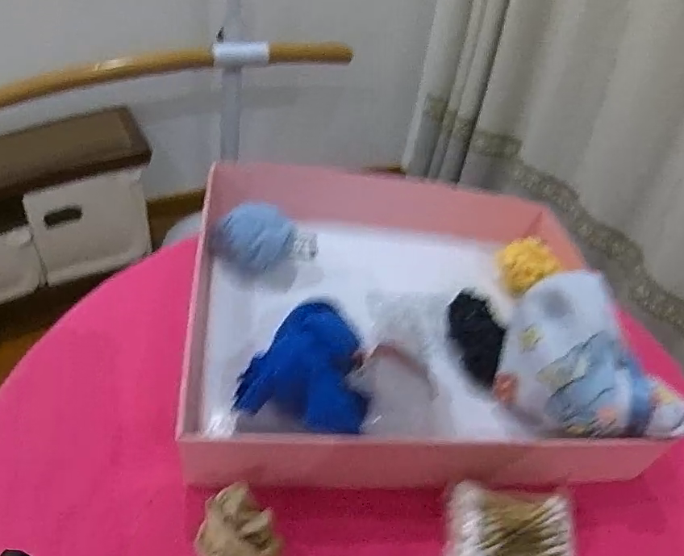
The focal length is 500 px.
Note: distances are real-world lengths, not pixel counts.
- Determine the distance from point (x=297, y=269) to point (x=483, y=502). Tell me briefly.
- 0.216 meters
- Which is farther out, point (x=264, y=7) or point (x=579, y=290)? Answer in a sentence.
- Point (x=264, y=7) is deeper.
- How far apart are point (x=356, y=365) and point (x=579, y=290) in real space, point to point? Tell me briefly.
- approx 0.146 meters
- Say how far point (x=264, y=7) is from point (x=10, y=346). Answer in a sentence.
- The distance is about 1.186 meters.
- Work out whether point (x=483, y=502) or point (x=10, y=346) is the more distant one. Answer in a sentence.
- Point (x=10, y=346) lies farther out.
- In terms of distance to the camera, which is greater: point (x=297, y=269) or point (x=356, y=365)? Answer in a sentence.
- It would be point (x=297, y=269).
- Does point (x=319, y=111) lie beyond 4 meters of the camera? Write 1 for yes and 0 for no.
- 0
